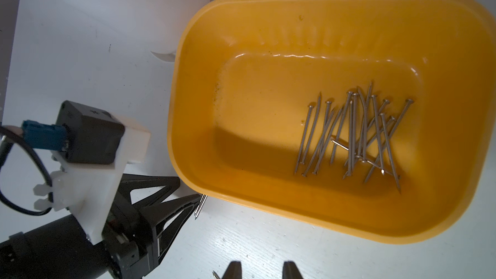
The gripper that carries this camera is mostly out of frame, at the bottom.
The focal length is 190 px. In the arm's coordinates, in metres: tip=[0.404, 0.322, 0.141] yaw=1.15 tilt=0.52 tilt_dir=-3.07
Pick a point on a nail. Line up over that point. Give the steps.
Nail: pixel (311, 107)
Where the gripper would land: (289, 209)
Offset right in the image ≈ 0.022 m
Offset up in the image ≈ 0.106 m
Image right, in the arm's axes = (cos(yaw), sin(yaw)) = (cos(1.15), sin(1.15)) = (0.408, 0.913)
Image up, in the arm's axes = (-sin(yaw), cos(yaw)) = (-0.913, 0.408)
Move = offset right × image right + offset up × image up = 0.022 × (0.408, 0.913) + 0.106 × (-0.913, 0.408) = (-0.088, 0.063) m
Target = tip + move = (0.404, 0.322) + (-0.088, 0.063) = (0.316, 0.385) m
Length of the move = √((-0.088)² + 0.063²) = 0.108 m
Lined up already (within 0.02 m)? 0.108 ≥ 0.02, so no
